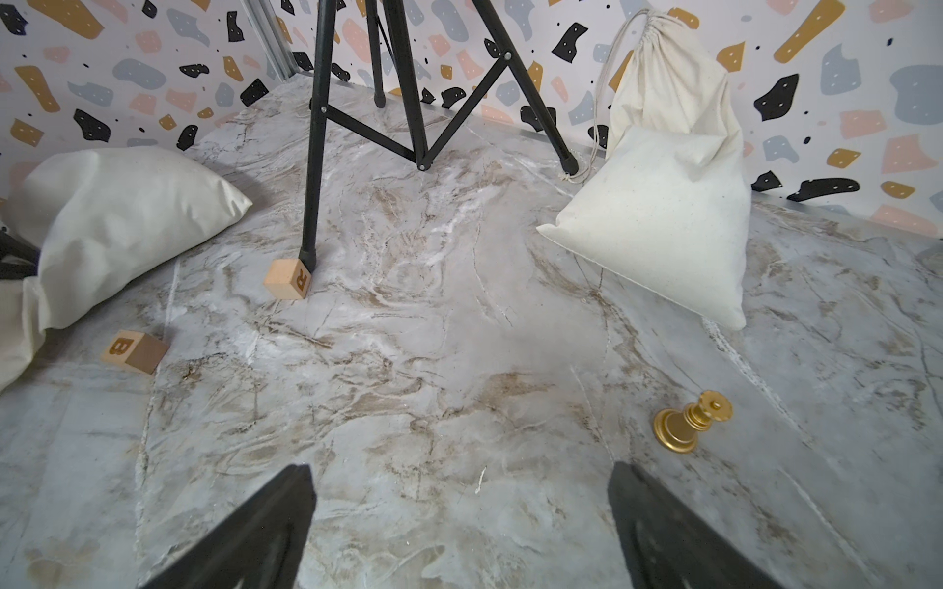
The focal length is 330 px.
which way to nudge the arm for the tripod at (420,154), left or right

Left

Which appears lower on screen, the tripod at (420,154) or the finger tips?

The finger tips

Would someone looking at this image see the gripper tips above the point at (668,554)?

Yes

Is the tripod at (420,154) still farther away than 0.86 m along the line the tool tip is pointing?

No

